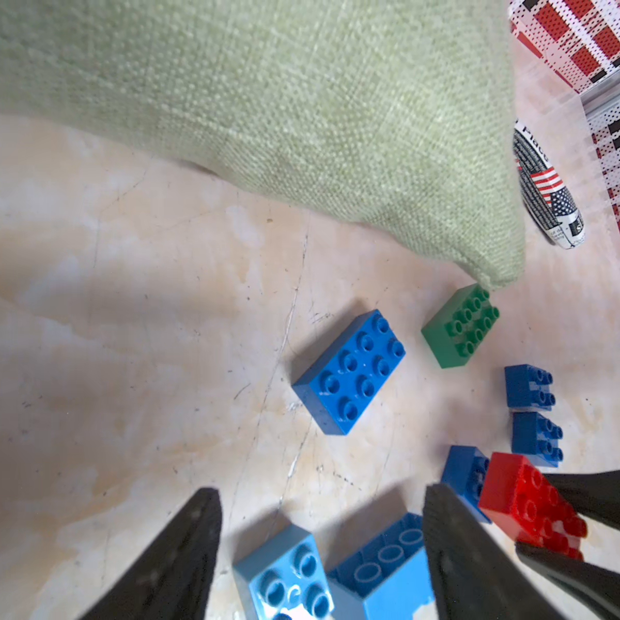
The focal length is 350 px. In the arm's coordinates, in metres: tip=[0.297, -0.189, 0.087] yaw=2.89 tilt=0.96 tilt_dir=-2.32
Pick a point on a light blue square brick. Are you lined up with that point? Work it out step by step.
Light blue square brick: at (285, 574)
Where the gripper would land, going straight down: (224, 477)
Offset right in the picture ≈ 0.022 m
Offset up in the picture ≈ -0.035 m
Picture right, in the arm's axes = (cos(yaw), sin(yaw)) = (cos(2.89), sin(2.89)) = (-0.969, 0.249)
Picture up, in the arm's axes = (-sin(yaw), cos(yaw)) = (-0.249, -0.969)
Move = offset right * picture right + offset up * picture up = 0.022 * (-0.969, 0.249) + (-0.035) * (-0.249, -0.969) = (-0.013, 0.039) m
New position = tip + move = (0.297, -0.189) + (-0.013, 0.039) = (0.284, -0.150) m
Length of the move = sqrt((-0.013)^2 + 0.039^2) = 0.041 m
Lined up (within 0.02 m)? 0.041 >= 0.02, so no
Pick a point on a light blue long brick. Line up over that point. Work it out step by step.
Light blue long brick: at (384, 564)
Where the gripper would land, going straight down: (224, 477)
Offset right in the picture ≈ 0.075 m
Offset up in the picture ≈ -0.040 m
Picture right, in the arm's axes = (cos(yaw), sin(yaw)) = (cos(2.89), sin(2.89)) = (-0.969, 0.249)
Picture up, in the arm's axes = (-sin(yaw), cos(yaw)) = (-0.249, -0.969)
Move = offset right * picture right + offset up * picture up = 0.075 * (-0.969, 0.249) + (-0.040) * (-0.249, -0.969) = (-0.063, 0.057) m
New position = tip + move = (0.297, -0.189) + (-0.063, 0.057) = (0.234, -0.132) m
Length of the move = sqrt((-0.063)^2 + 0.057^2) = 0.085 m
Already lined up (within 0.02 m)? 0.085 >= 0.02, so no
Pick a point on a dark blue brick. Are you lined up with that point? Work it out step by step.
Dark blue brick: at (466, 479)
Where the gripper would land, going straight down: (224, 477)
Offset right in the picture ≈ 0.149 m
Offset up in the picture ≈ -0.008 m
Picture right, in the arm's axes = (cos(yaw), sin(yaw)) = (cos(2.89), sin(2.89)) = (-0.969, 0.249)
Picture up, in the arm's axes = (-sin(yaw), cos(yaw)) = (-0.249, -0.969)
Move = offset right * picture right + offset up * picture up = 0.149 * (-0.969, 0.249) + (-0.008) * (-0.249, -0.969) = (-0.142, 0.045) m
New position = tip + move = (0.297, -0.189) + (-0.142, 0.045) = (0.155, -0.144) m
Length of the move = sqrt((-0.142)^2 + 0.045^2) = 0.149 m
Lined up (within 0.02 m)? 0.149 >= 0.02, so no
